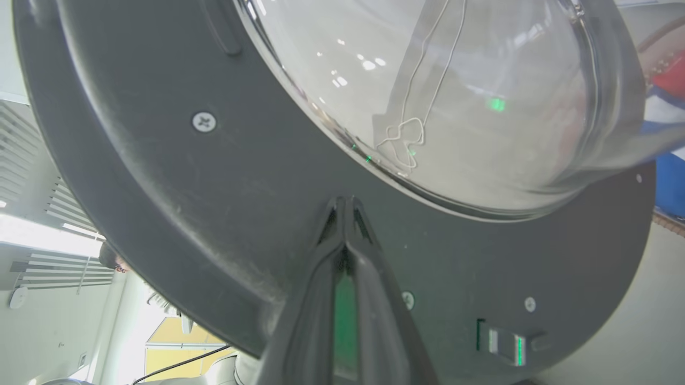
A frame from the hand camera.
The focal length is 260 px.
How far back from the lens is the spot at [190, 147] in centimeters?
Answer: 10.3 cm
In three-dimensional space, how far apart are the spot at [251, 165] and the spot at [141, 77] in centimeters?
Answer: 5.6 cm
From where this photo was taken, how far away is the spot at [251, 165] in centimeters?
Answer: 11.1 cm
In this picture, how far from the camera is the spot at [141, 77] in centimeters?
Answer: 10.4 cm
